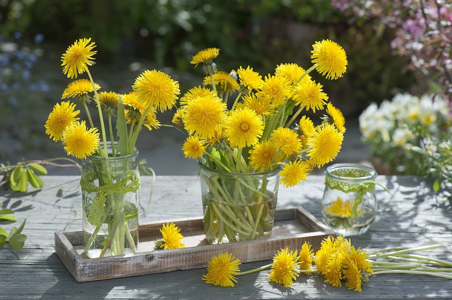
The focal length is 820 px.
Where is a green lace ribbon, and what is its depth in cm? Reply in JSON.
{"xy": [352, 186], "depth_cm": 98.9}
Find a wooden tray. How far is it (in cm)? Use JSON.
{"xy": [192, 251], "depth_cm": 90.3}
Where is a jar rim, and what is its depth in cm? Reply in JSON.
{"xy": [235, 174], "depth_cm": 88.7}
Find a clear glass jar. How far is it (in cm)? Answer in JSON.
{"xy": [111, 204], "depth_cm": 87.5}
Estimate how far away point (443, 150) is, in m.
1.162
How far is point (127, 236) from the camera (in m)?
0.899
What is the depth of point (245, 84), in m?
0.866
